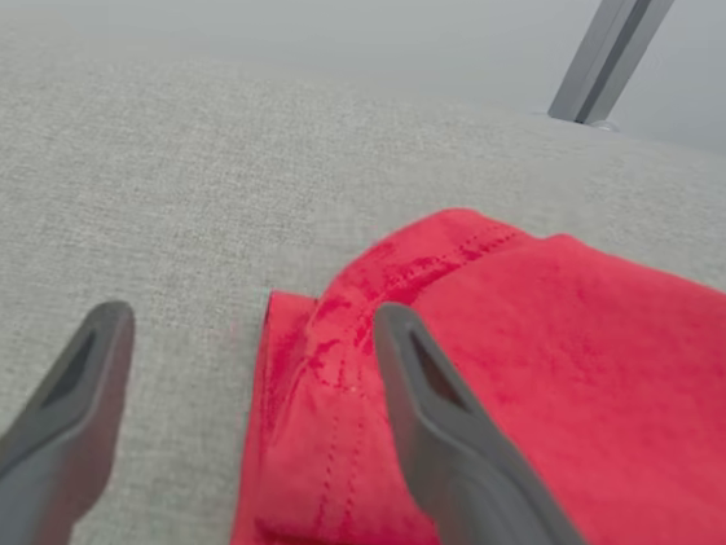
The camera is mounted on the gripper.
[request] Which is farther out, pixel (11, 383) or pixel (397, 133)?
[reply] pixel (397, 133)
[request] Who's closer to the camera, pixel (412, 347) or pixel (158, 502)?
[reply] pixel (412, 347)
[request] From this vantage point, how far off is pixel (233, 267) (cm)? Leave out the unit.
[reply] 19.3
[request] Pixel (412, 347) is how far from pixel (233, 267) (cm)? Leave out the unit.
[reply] 10.9
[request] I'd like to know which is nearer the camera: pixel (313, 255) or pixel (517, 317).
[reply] pixel (517, 317)
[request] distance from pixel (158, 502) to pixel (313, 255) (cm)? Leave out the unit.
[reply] 9.6
